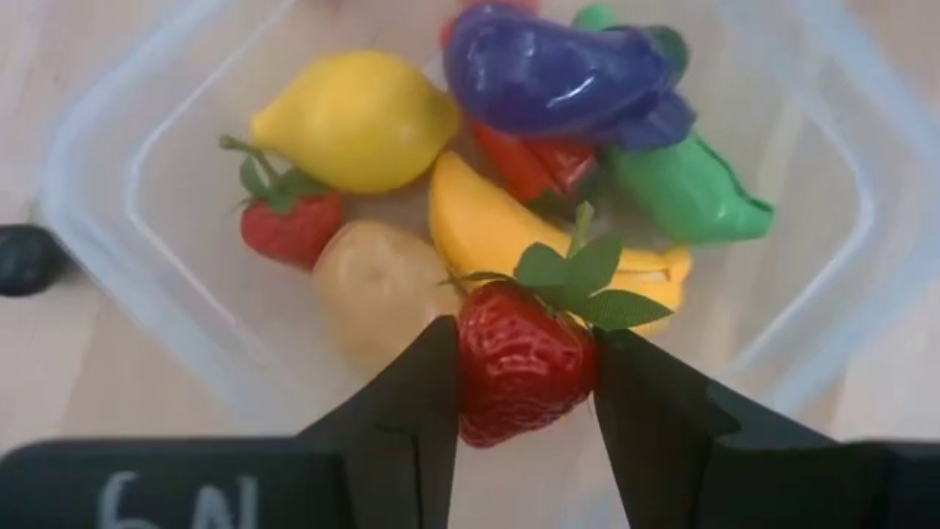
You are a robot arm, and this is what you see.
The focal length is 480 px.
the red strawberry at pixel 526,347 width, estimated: 3 cm
